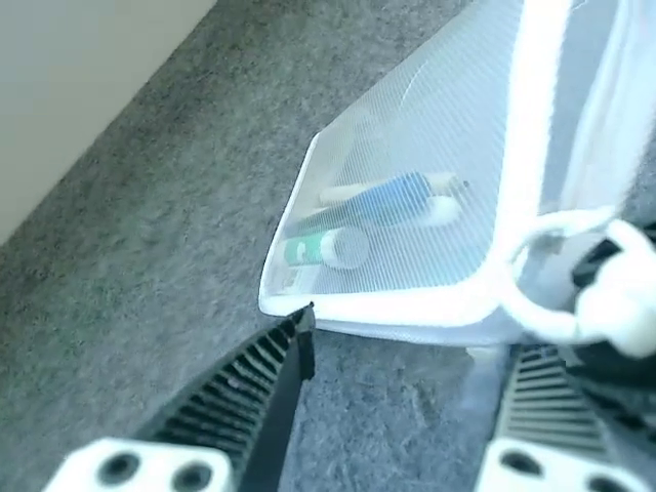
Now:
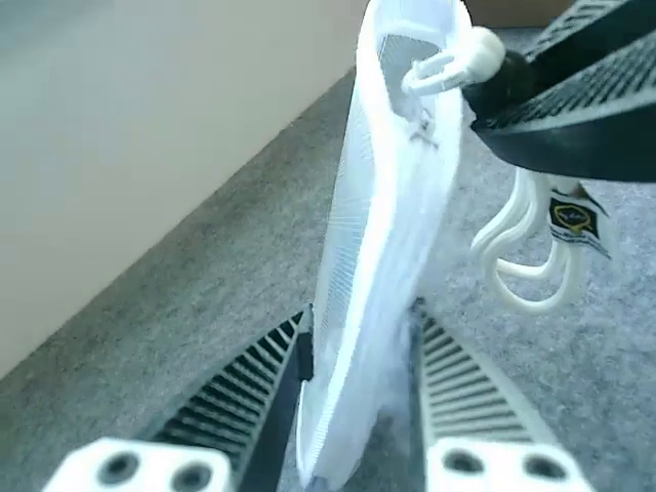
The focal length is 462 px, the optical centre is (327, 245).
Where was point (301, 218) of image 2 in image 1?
[259, 125]
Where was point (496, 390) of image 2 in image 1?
on the gripper
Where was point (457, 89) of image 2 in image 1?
moved
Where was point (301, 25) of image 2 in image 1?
out of view
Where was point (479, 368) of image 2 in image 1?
on the gripper
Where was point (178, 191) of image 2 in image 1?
[102, 87]
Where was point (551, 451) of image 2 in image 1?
on the gripper
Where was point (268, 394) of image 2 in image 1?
on the gripper
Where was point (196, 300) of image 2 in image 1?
[145, 229]
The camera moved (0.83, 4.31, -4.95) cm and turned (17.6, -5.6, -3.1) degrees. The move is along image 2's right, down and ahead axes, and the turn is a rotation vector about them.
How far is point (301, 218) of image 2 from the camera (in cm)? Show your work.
Same point in image 1: (259, 125)
Lens distortion: small
With the camera's turn undone = (259, 125) rotated by (-17.6, 5.6, 3.1) degrees = (309, 268)
Shift in y = 268 - 218 = 50 px
Pixels from centre = 268 - 245 = 23 px
Depth = (focal length · move down - pixels from centre · move ahead) / shift = (462 · 4.31 - 23 · (-4.95)) / 50 = (1991.22 - (-113.85)) / 50 = 2105.07 / 50 = 42.1 cm
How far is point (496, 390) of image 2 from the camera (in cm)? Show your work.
Same point in image 1: it moves with the camera, so can't triangulate
Depth by eye ≈ 9.0 cm
